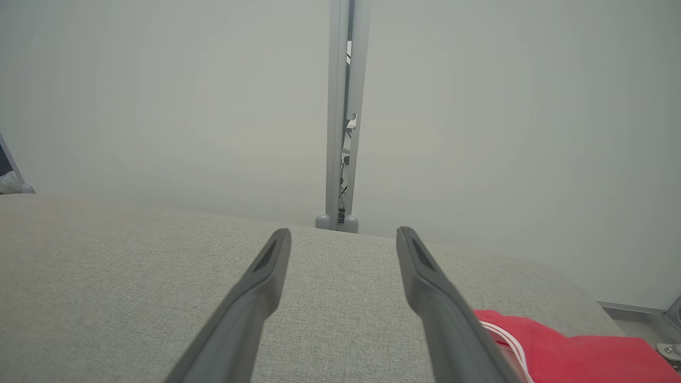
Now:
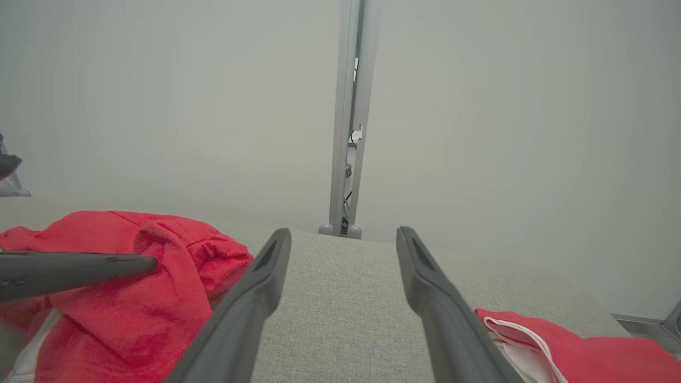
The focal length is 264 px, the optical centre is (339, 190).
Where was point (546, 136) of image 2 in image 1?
[546, 124]
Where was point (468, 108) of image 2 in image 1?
[466, 96]
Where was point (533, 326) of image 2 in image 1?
[511, 327]
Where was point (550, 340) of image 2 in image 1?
[528, 341]
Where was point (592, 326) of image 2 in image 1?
[580, 323]
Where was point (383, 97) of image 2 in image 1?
[377, 86]
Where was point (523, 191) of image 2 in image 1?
[522, 181]
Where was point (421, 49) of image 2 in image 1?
[416, 35]
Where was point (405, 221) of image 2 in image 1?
[401, 213]
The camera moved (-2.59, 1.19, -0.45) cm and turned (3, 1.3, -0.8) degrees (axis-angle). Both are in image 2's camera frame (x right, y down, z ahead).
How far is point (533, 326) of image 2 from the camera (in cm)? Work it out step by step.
Same point in image 1: (511, 327)
Lens distortion: small
Without the rotation = (511, 327) rotated by (-3, -1.3, 0.8) degrees = (505, 345)
Shift in x = 505 - 533 = -28 px
Pixels from centre = 505 - 339 = 166 px
Depth = (focal length * move right - pixels from centre * move ahead) / shift = (264 * (-2.59) - 166 * (-0.45)) / (-28) = (-683.76 - (-74.7)) / (-28) = -609.06 / (-28) = 21.8 cm
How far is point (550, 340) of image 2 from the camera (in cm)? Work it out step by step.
Same point in image 1: (528, 341)
Lens distortion: too large to triangulate
Depth by eye: about 21.3 cm
